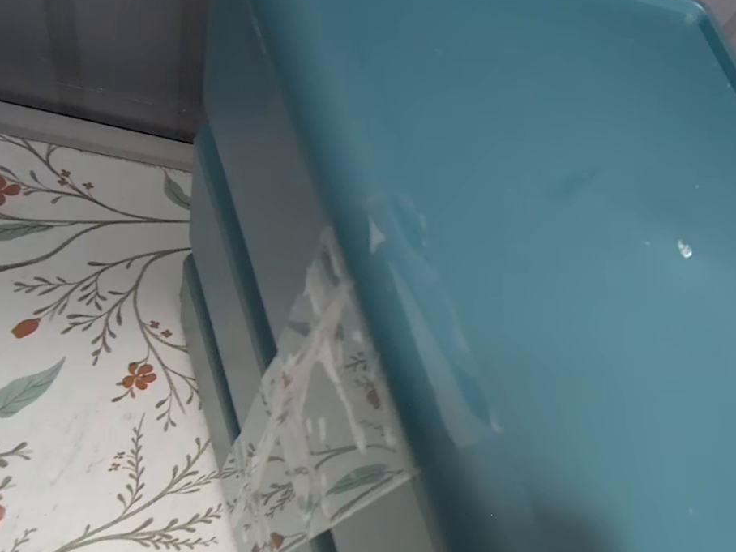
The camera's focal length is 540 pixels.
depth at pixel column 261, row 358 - 16.7 cm
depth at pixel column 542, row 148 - 13.6 cm
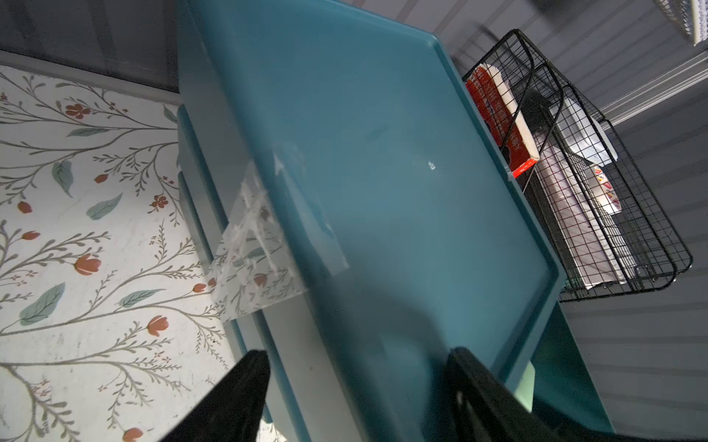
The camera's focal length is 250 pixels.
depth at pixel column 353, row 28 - 14.0 cm
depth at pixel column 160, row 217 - 24.7 cm
